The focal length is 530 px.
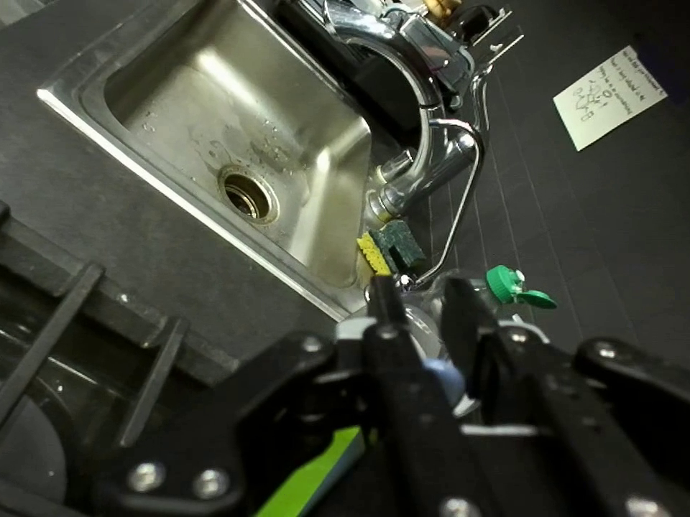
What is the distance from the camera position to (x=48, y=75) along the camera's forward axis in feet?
1.57

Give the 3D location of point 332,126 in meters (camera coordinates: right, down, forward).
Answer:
(-0.024, -0.245, 0.980)

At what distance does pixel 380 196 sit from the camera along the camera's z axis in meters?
0.81

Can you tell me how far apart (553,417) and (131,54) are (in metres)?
0.62

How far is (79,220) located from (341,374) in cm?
36.9

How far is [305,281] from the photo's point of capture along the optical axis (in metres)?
0.58

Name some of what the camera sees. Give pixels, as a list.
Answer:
- green bowl (310,476)

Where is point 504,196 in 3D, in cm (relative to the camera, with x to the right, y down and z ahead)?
(24.7, -9.7, 82.7)

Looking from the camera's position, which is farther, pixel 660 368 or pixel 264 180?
pixel 264 180

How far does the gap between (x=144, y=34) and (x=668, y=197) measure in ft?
2.08

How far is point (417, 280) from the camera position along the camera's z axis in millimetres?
667

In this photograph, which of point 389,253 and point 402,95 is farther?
point 402,95

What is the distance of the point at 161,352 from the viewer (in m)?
0.30

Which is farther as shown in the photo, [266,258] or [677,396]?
[266,258]

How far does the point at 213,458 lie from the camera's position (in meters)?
0.09

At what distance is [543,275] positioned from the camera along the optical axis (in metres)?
0.67

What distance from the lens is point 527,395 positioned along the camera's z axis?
103 mm

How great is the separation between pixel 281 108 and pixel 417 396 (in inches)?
36.73
